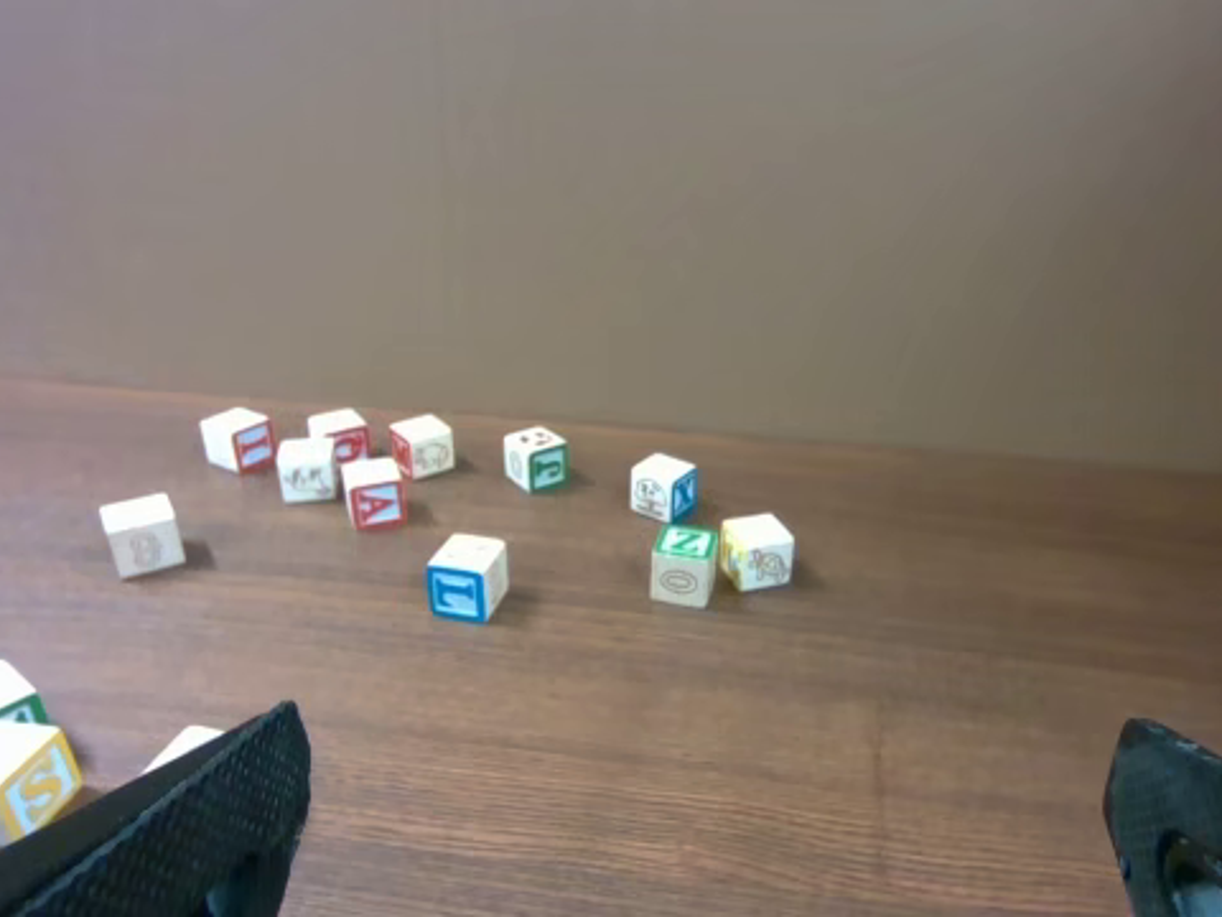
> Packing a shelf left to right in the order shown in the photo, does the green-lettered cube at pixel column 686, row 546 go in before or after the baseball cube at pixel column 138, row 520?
after
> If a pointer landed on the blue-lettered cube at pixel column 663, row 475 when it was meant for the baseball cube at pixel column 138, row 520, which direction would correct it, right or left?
left
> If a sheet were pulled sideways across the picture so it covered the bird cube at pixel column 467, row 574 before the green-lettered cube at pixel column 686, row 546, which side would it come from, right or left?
left
